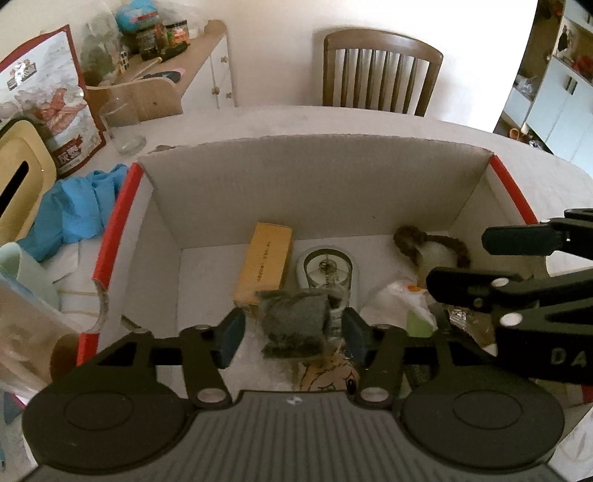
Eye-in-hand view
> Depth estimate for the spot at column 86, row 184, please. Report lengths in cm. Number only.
24
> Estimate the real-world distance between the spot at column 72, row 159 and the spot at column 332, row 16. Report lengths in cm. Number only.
90
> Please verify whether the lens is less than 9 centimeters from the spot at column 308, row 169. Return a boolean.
false
